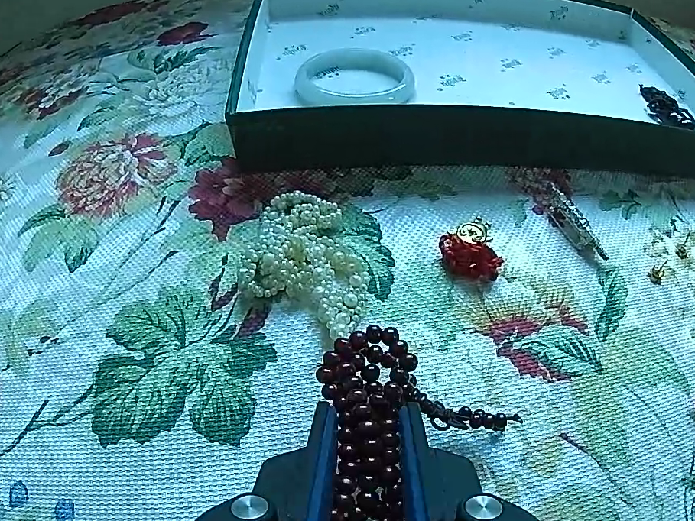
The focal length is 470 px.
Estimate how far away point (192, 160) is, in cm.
22.1
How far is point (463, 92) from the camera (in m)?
0.262
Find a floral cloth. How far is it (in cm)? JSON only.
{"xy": [17, 351], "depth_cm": 15.7}
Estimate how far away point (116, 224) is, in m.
0.196
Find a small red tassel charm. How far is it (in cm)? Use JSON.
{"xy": [468, 255], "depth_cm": 17.9}
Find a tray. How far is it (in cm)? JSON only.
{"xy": [523, 76], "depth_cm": 28.1}
